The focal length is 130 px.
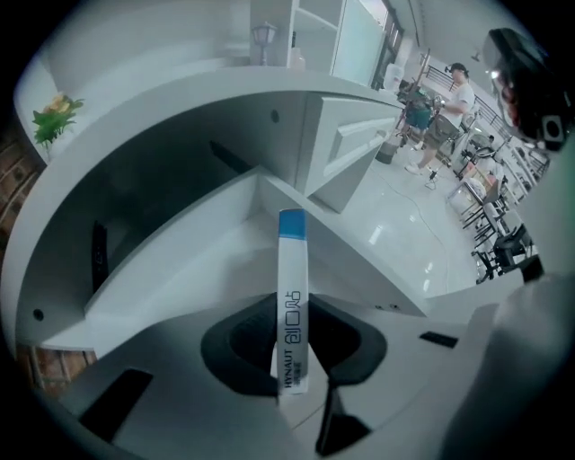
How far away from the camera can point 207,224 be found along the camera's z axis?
16.7cm

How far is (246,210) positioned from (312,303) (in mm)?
170

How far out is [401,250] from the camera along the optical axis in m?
0.82

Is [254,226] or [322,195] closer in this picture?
[254,226]

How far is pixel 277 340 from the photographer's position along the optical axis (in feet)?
0.26

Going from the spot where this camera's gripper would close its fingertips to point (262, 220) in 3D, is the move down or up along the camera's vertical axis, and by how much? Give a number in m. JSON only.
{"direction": "up", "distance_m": 0.068}

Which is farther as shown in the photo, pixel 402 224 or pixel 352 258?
pixel 402 224

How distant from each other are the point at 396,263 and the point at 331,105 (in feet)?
3.39

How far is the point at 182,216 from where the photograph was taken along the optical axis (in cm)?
13.4

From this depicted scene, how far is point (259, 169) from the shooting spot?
18.3 centimetres

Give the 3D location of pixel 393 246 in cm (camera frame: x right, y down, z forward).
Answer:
(75.8, 12.8, 83.5)

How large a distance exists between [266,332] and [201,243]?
0.515 ft

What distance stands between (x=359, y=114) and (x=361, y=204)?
978 millimetres

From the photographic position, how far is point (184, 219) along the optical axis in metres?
0.14

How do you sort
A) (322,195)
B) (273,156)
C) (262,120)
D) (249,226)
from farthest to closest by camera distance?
(322,195) → (249,226) → (273,156) → (262,120)

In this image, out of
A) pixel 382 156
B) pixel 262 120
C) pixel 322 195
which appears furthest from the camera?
pixel 382 156

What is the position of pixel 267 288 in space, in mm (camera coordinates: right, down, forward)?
(-29, 82, 176)

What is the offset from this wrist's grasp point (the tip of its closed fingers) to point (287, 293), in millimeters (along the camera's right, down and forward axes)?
(-9, -7, -18)

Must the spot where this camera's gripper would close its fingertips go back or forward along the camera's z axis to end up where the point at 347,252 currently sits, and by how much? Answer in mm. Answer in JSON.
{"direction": "forward", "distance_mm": 35}

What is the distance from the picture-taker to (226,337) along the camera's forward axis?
4.9cm

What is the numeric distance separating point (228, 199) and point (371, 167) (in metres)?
1.69

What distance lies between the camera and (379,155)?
54.51 inches

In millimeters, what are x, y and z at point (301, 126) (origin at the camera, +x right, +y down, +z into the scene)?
(14, -105, 119)

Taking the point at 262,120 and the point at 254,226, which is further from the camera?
the point at 254,226

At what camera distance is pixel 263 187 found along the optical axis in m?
0.19

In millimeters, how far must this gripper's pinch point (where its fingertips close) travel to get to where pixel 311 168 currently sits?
139

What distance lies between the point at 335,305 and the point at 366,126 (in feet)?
0.98
